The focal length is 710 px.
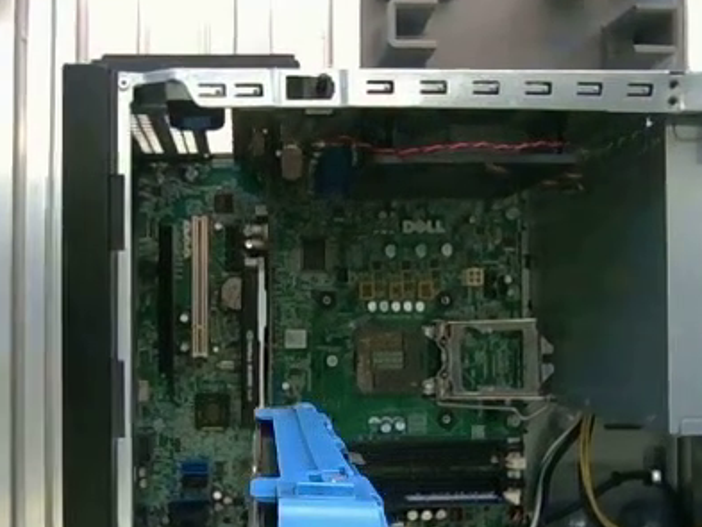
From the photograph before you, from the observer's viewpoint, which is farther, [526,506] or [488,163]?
[526,506]

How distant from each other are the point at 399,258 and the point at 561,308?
0.328 ft

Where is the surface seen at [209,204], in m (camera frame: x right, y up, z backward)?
(-0.088, 0.037, -0.437)

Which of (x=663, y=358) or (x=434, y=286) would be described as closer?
(x=663, y=358)

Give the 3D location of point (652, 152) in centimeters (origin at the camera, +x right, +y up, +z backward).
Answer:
(13.5, 5.0, -34.0)

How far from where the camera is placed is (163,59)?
0.304 m

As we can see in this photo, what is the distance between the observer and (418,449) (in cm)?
44.1

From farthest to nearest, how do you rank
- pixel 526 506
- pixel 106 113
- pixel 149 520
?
pixel 526 506 > pixel 149 520 > pixel 106 113

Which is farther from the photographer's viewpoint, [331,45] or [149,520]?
[331,45]

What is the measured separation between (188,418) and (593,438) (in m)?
0.262

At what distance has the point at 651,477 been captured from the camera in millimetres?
475

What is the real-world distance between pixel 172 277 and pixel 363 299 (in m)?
0.119

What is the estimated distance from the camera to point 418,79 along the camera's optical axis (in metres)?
0.299

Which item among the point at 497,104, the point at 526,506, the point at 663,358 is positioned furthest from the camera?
the point at 526,506

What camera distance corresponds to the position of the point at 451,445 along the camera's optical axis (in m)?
0.445

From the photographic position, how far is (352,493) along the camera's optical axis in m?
0.136

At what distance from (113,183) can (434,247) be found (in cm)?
23.2

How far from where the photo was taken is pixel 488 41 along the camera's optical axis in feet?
1.590

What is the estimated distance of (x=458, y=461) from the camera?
0.443 meters

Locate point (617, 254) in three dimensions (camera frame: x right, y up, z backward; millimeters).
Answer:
(131, 4, -369)

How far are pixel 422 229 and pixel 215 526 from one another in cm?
22.5

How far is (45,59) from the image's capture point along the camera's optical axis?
44.7 centimetres

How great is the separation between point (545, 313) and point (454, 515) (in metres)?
0.137
